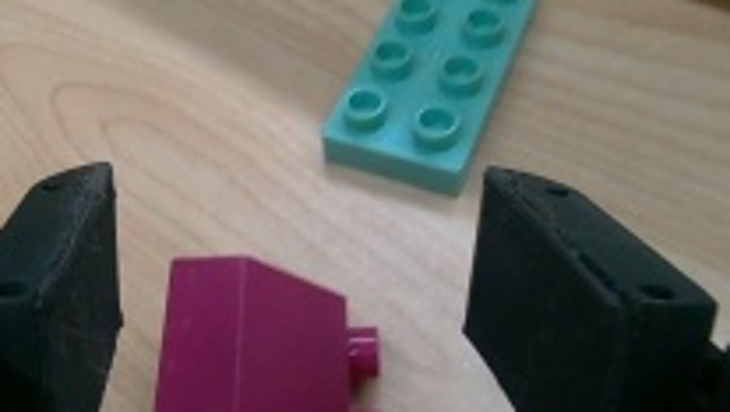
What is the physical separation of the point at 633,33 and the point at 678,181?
1.73 inches

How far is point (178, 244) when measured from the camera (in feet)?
0.55

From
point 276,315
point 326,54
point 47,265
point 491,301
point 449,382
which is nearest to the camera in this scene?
point 47,265

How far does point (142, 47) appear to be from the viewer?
0.20m

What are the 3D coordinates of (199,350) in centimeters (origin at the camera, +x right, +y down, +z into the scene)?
(-2.6, 2.3, 11.8)

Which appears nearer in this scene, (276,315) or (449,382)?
(276,315)

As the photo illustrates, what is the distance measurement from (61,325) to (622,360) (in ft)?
0.18

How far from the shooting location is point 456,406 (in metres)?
0.14

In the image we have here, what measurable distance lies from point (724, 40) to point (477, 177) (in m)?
0.07

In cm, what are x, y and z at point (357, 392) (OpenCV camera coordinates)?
(-0.2, 3.5, 14.6)

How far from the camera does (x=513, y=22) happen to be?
7.35 inches

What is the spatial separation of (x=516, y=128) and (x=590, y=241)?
0.317 feet

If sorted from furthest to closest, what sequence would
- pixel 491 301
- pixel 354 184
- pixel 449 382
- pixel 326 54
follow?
pixel 326 54 → pixel 354 184 → pixel 449 382 → pixel 491 301

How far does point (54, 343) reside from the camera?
71 millimetres

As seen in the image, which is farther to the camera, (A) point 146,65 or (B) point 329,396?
(A) point 146,65

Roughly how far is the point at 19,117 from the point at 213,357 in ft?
0.36

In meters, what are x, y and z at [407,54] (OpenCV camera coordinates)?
(0.009, -0.034, 0.177)

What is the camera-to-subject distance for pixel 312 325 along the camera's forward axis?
13.0 cm

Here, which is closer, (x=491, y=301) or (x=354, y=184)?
(x=491, y=301)

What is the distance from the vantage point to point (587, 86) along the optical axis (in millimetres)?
187

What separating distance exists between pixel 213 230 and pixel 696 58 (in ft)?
0.39

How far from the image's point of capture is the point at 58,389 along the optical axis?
0.07 m

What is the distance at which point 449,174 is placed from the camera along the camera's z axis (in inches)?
6.50
